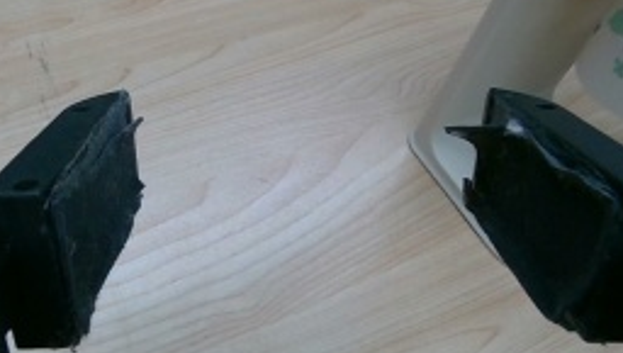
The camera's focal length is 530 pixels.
* **point (281, 312) observed depth:** 25.4 cm
* **camera-to-point (480, 35) distance:** 25.7 cm
* **estimated 3D distance, point (71, 205) to point (368, 71):** 30.2 cm
